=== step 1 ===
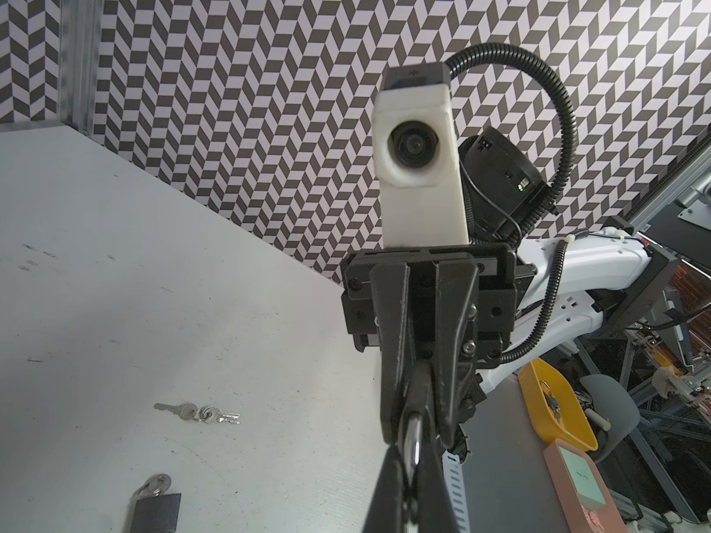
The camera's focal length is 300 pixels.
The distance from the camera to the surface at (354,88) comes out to 0.578 m.
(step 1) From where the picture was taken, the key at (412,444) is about 0.078 m away.
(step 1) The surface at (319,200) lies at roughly 0.681 m from the camera.
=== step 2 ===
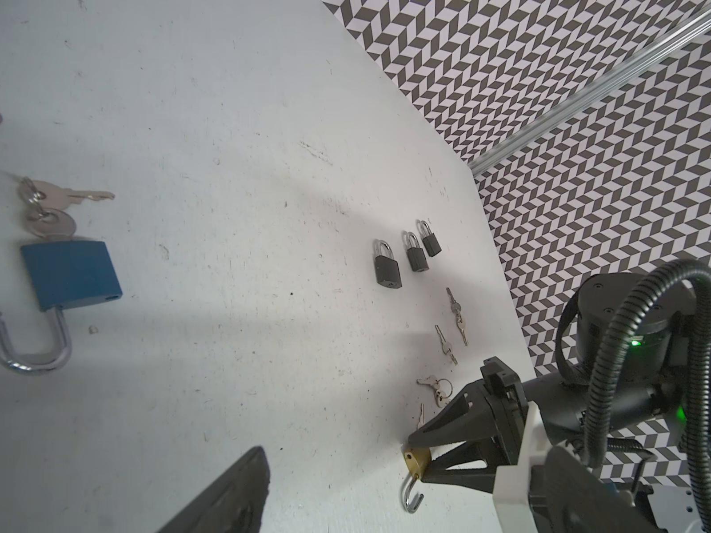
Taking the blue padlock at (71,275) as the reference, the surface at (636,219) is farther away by 0.452 m.
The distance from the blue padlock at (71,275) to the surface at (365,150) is 0.325 m.
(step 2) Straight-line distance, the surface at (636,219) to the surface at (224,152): 0.810 m.
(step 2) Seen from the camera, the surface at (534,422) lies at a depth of 0.182 m.
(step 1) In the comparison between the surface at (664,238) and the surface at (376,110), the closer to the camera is the surface at (376,110).
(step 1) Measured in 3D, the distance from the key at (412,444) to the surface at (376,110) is 0.113 m.
